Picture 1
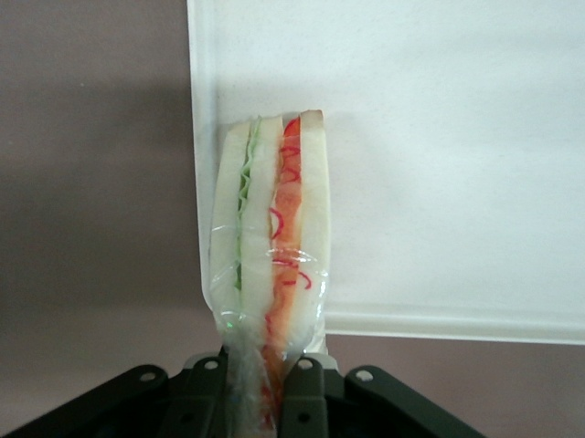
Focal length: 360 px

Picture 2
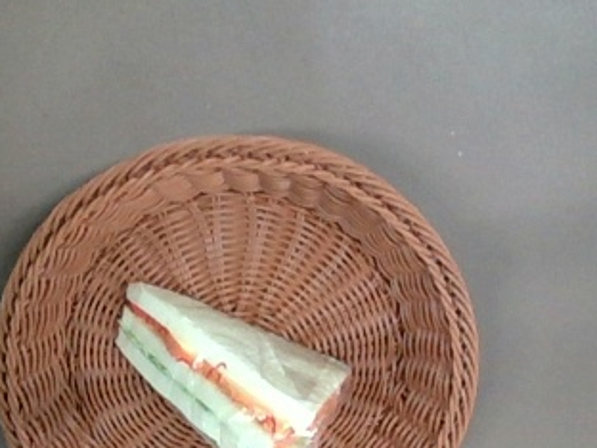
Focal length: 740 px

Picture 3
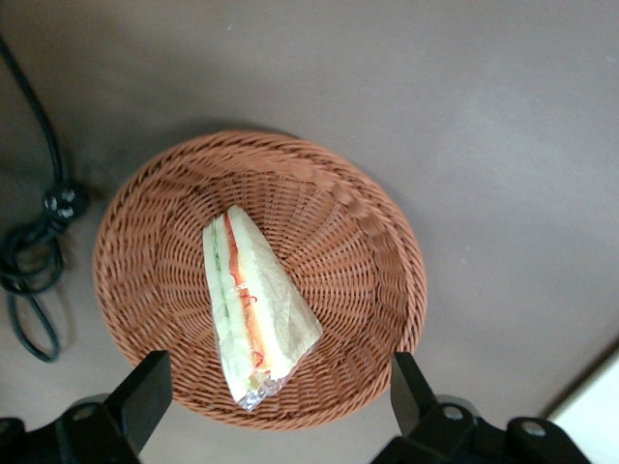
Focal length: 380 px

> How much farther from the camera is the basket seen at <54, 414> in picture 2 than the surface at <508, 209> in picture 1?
23.7 centimeters.
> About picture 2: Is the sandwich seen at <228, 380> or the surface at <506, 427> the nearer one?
The sandwich seen at <228, 380>.
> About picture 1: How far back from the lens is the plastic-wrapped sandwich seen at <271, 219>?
Around 13.8 centimeters.
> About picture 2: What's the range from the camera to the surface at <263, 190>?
Around 46.2 centimeters.
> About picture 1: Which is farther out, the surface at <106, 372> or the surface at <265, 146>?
The surface at <106, 372>.
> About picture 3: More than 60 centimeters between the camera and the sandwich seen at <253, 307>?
No.
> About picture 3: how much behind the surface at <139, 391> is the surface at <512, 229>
Around 22.6 centimeters.
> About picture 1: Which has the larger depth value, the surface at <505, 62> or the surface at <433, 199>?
The surface at <433, 199>.
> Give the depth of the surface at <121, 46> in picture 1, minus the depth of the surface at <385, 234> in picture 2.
-26.4 centimeters.
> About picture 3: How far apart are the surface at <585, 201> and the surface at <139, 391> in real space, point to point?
Around 37.8 centimeters.
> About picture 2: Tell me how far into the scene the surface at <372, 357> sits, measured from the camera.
Around 49.0 centimeters.
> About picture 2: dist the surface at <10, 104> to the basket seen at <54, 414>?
Around 19.4 centimeters.
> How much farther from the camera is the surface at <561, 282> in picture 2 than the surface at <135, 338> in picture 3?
15.0 centimeters.
